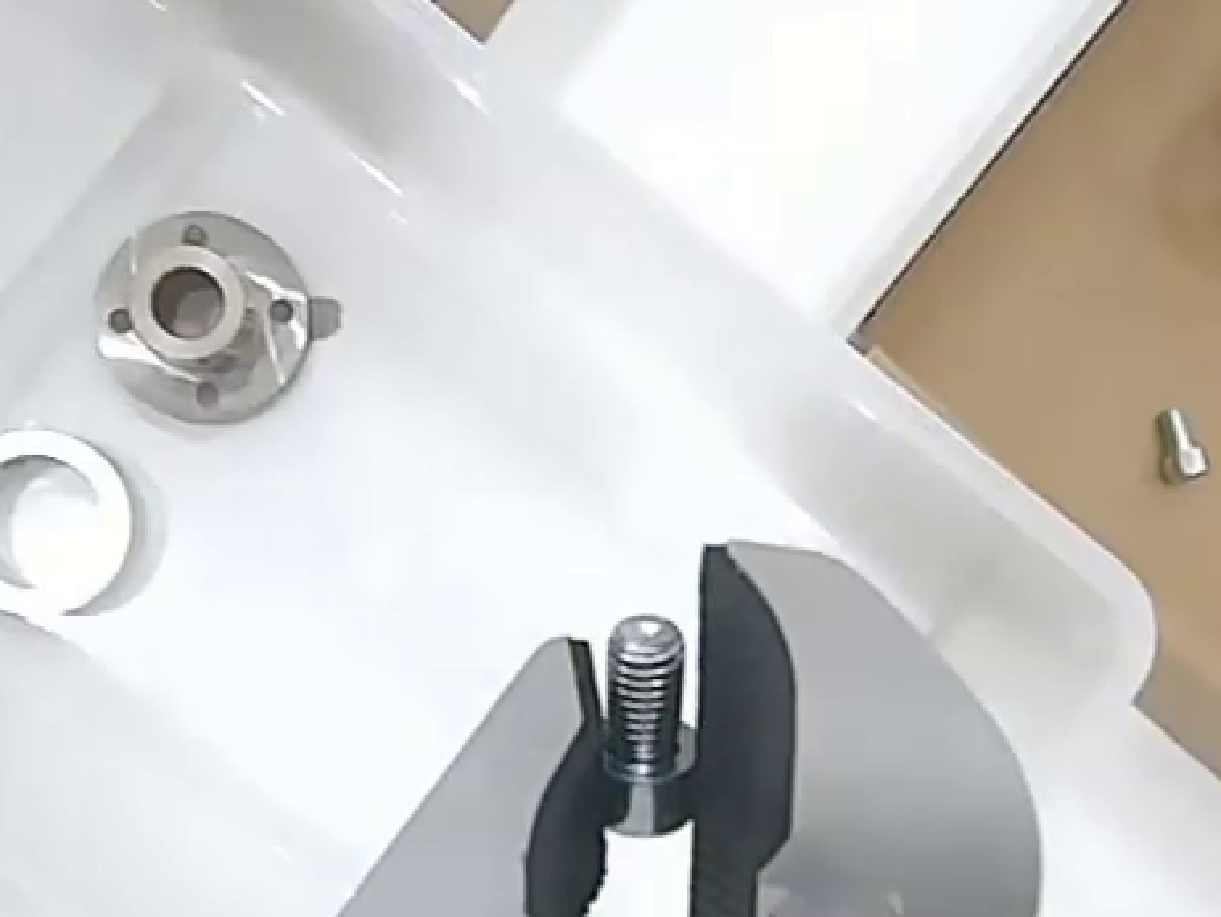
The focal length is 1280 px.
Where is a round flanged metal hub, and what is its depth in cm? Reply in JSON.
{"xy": [196, 323], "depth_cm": 34.4}
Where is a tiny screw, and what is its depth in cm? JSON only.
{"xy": [1182, 440], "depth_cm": 37.7}
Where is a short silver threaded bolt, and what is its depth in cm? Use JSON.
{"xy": [643, 688], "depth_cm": 12.0}
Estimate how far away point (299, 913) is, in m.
0.36
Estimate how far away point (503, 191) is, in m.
0.32
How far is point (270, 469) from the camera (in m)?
0.35
